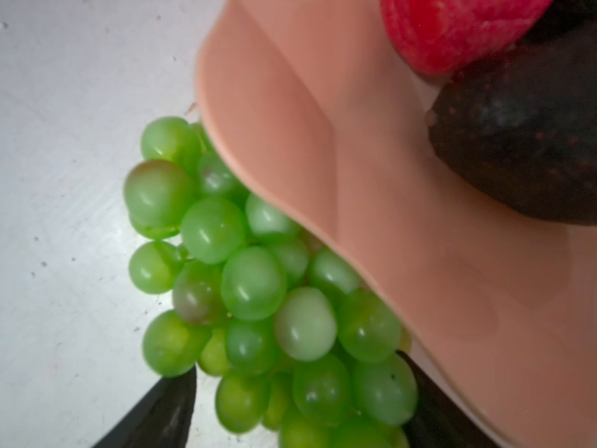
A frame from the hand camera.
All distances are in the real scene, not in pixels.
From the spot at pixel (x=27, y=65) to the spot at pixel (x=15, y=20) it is 20 millimeters.
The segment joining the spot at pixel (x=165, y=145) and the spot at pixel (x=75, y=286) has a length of 93 millimeters.
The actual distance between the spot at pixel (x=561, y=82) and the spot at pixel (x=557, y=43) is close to 16 millimeters.
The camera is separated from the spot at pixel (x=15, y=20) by 115 millimeters.
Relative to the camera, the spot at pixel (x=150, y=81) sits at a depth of 118 millimeters.
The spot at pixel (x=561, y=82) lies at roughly 73 millimeters from the camera.
